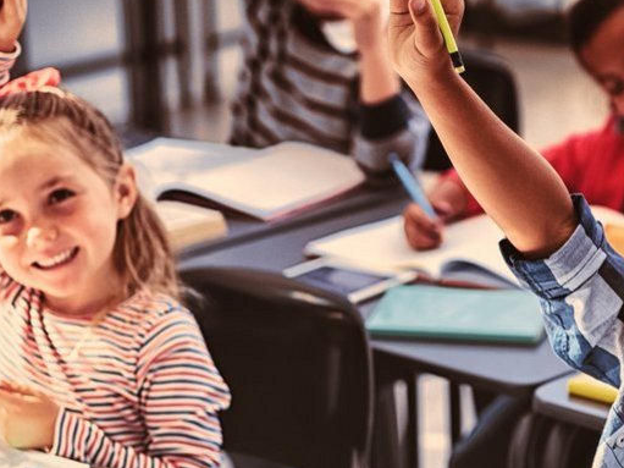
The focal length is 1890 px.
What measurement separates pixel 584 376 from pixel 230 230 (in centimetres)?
80

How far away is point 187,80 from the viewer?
5800 millimetres

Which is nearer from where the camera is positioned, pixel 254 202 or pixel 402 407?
pixel 254 202

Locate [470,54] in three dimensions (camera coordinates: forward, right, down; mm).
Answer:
(3004, 251, -286)

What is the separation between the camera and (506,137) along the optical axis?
1.38m

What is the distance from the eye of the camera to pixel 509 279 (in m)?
2.42

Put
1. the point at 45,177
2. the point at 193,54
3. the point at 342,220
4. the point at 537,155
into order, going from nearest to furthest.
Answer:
the point at 537,155 → the point at 45,177 → the point at 342,220 → the point at 193,54

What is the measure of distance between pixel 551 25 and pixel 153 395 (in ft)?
15.4

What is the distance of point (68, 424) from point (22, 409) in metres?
0.04

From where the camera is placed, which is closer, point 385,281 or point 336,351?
point 336,351

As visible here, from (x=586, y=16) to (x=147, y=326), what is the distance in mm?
977

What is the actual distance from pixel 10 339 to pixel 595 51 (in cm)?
106

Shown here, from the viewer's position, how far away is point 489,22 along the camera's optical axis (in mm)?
6499

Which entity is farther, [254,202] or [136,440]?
[254,202]

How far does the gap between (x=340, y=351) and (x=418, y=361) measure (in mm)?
167

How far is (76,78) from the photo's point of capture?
224 inches

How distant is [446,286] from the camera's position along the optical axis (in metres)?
2.39

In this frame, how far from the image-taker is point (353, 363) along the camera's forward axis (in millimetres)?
2030

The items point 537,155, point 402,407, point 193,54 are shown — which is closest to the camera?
point 537,155

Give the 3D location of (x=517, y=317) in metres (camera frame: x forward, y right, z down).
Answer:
(2.23, 0.24, 0.10)

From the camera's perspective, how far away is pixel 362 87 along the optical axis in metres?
2.86

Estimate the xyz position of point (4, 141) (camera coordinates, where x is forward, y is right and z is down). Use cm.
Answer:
(173, -27, -8)

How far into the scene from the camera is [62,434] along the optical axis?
5.67 feet
